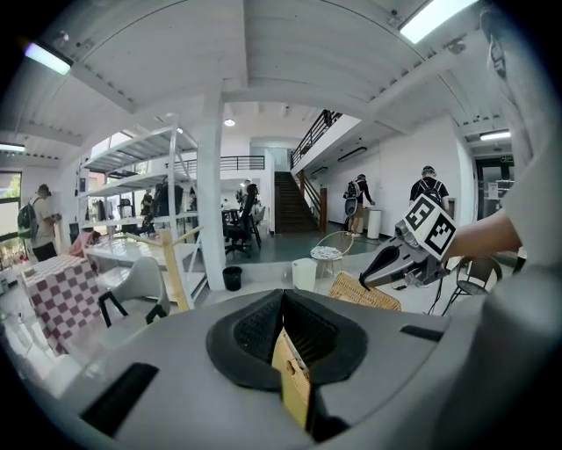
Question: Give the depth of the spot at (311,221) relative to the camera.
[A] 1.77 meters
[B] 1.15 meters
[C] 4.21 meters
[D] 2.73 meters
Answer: C

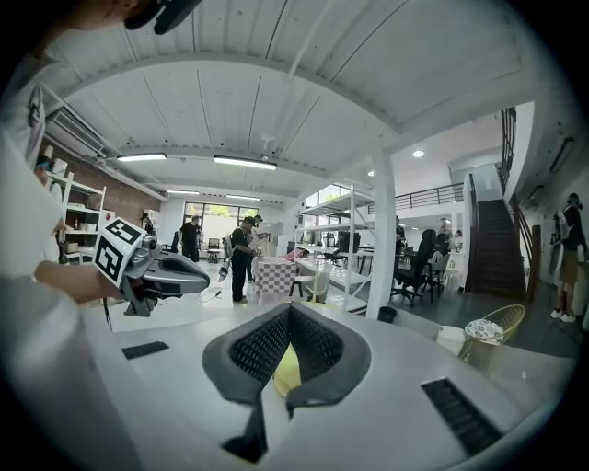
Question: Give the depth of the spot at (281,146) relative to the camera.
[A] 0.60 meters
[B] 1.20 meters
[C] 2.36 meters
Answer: C

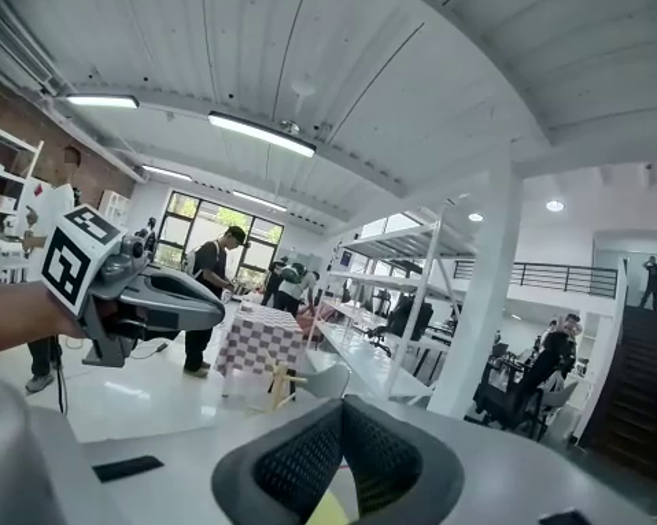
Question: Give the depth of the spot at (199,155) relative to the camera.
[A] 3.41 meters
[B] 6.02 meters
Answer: A

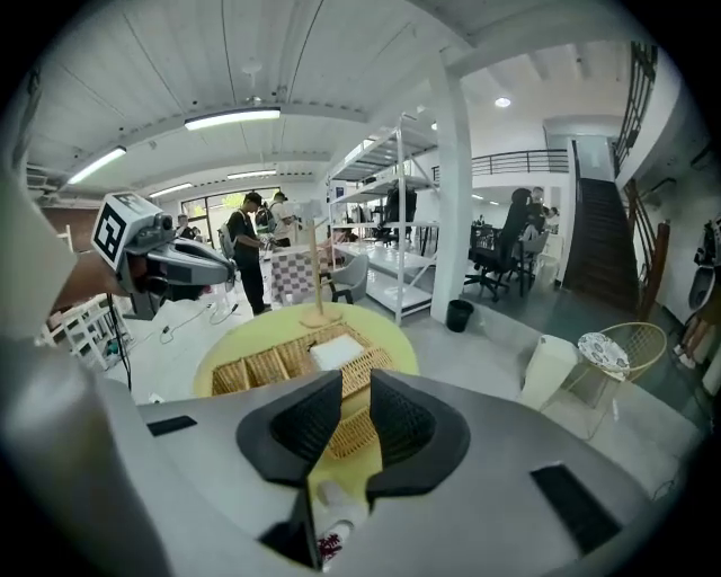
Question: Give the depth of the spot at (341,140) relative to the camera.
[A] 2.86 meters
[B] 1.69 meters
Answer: A

